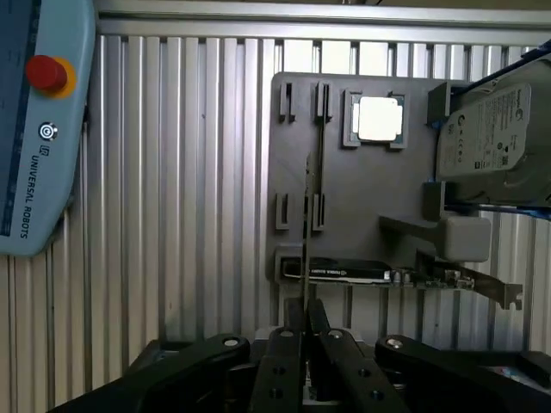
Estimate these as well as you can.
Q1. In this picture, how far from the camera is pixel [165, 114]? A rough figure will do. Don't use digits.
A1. Three hundred fifty-five millimetres

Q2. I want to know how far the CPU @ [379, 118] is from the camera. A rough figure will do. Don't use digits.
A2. Three hundred thirty-three millimetres

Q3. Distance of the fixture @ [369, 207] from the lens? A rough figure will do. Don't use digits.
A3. Three hundred fifty millimetres

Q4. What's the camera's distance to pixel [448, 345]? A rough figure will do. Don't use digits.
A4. Three hundred sixty-nine millimetres

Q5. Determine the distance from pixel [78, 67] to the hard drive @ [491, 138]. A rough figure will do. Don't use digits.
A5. Three hundred fifty-seven millimetres

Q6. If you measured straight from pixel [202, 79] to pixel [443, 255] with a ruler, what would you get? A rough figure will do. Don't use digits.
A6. Two hundred eighty-four millimetres

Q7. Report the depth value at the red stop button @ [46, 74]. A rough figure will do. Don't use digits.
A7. Two hundred eighty-seven millimetres

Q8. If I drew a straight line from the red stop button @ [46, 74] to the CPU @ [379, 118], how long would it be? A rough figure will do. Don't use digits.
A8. Three hundred three millimetres

